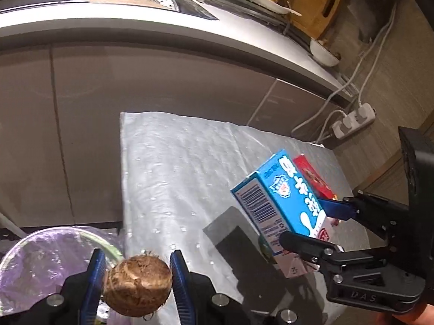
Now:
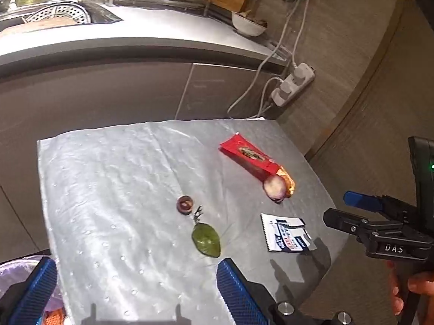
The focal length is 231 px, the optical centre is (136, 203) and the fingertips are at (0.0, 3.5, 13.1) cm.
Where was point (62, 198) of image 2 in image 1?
[145, 174]
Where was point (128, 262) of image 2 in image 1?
[202, 251]
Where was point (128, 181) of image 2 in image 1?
[209, 173]
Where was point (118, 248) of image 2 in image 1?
[195, 235]
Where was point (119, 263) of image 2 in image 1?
[194, 250]
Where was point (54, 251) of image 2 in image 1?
[128, 225]
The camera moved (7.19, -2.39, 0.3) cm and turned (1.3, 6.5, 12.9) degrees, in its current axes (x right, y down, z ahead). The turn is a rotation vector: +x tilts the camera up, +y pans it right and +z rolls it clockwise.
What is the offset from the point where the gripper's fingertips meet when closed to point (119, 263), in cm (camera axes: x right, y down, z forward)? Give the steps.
In image 1: (194, 250)
Lens distortion: small
With the camera's turn undone = (194, 250) rotated by (-1.3, -6.5, -12.9) degrees = (177, 243)
Shift in x = 177 - 119 = 58 px
Pixels from centre = 177 - 136 = 41 px
Depth = (focal length · move right - pixels from centre · move ahead) / shift = (231 · 7.19 - 41 · 0.3) / 58 = (1660.89 - 12.3) / 58 = 1648.59 / 58 = 28.4 cm
Right of the camera ≈ -2.1 cm
Down from the camera ≈ 7.6 cm
Offset = (right, down, depth) - fingertips = (-2.1, 7.6, 28.4) - (0.0, 3.5, 13.1) = (-2.1, 4.1, 15.3) cm
Would the fingertips close on that exact spot? no
